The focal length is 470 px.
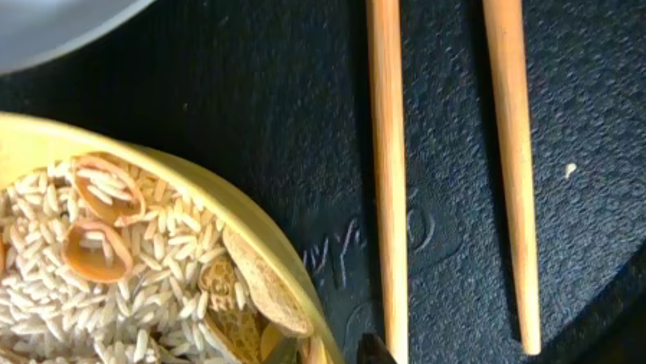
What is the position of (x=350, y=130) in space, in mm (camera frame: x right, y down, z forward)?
(7, -12, 113)

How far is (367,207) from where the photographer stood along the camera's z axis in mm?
116

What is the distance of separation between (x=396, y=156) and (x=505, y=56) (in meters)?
0.033

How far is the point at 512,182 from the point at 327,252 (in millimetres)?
48

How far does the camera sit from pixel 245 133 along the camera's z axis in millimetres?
116

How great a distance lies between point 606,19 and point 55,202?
13.3cm

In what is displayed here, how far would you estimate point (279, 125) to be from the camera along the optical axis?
0.376 feet

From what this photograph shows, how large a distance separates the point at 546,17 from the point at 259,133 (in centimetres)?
7.1

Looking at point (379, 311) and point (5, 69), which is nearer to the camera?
point (5, 69)

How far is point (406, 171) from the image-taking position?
11.3 centimetres

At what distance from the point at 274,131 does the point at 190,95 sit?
0.87 inches

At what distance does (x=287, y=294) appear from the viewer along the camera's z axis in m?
0.102

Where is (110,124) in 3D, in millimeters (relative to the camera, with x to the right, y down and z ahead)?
(-53, -14, 118)

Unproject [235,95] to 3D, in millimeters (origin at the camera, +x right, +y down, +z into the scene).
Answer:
(-21, -21, 114)

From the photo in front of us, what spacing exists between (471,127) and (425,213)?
23mm

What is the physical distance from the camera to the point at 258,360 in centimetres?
10.4

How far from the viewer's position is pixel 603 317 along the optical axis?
115 millimetres

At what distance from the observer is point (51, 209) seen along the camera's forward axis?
11.0 centimetres

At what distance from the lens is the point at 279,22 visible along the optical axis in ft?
0.361
